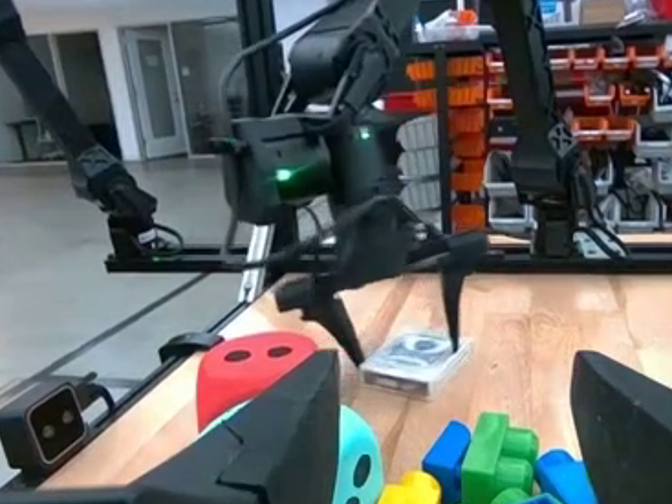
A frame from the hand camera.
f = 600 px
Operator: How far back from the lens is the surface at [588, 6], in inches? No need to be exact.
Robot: It's roughly 77 inches from the lens.
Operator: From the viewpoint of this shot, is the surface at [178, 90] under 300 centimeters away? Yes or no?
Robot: no
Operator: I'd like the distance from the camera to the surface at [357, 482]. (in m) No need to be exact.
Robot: 0.30 meters.
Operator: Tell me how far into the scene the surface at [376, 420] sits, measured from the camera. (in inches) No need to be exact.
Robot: Its depth is about 17 inches.
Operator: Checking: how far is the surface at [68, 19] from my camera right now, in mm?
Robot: I'd estimate 5183 millimeters.
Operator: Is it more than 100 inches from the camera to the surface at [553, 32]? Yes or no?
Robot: no
